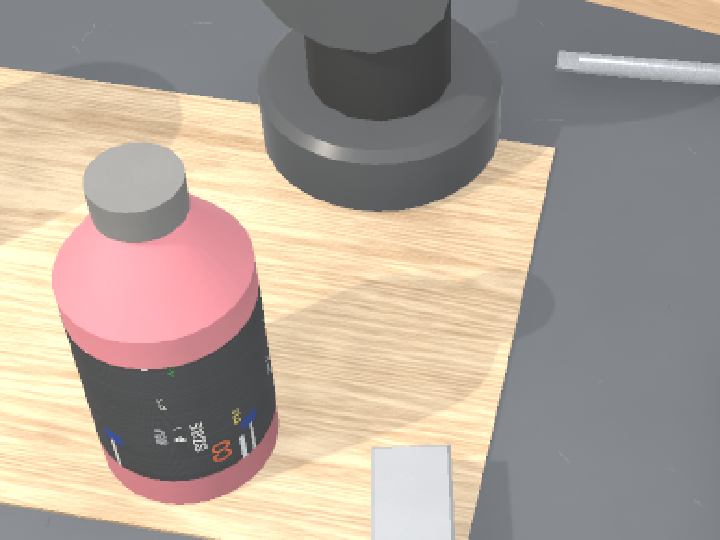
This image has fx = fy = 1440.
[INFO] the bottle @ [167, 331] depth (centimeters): 44.8
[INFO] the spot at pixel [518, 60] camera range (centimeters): 67.1
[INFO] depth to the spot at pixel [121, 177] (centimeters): 43.9
